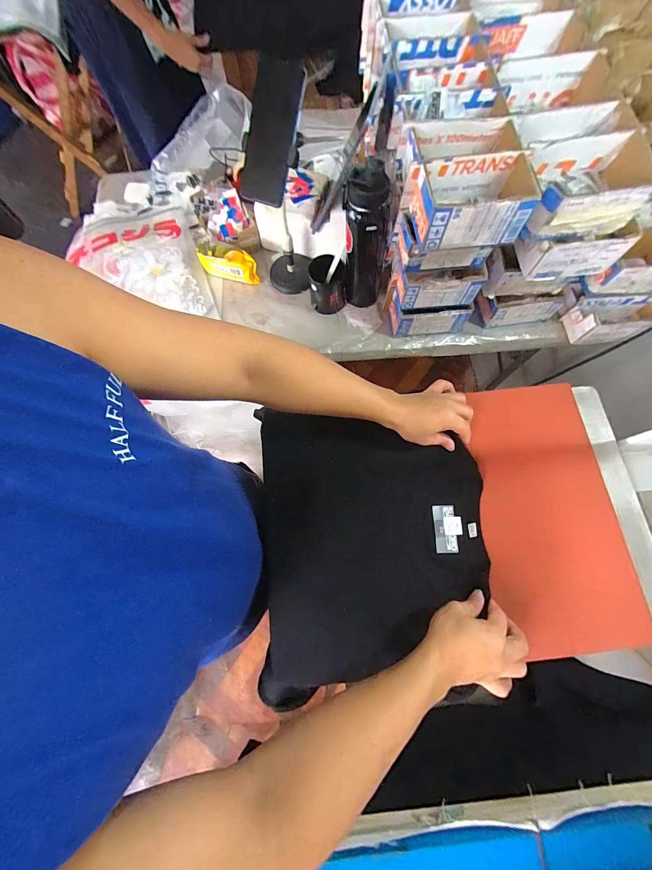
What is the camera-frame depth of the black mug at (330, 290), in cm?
72.4
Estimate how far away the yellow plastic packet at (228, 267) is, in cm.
76.4
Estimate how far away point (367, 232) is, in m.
0.607
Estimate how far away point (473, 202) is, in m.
0.451
